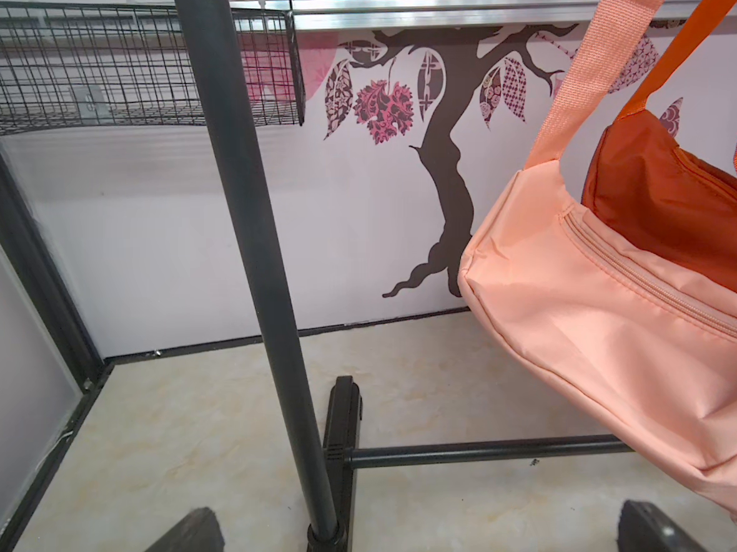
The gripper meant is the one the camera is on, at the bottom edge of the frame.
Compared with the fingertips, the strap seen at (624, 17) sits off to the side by thirteen centimetres right.
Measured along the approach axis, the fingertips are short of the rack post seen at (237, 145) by fifteen centimetres.
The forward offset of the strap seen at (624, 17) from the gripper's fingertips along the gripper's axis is twenty-three centimetres.
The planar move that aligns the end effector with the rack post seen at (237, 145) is nine centimetres left and six centimetres up.
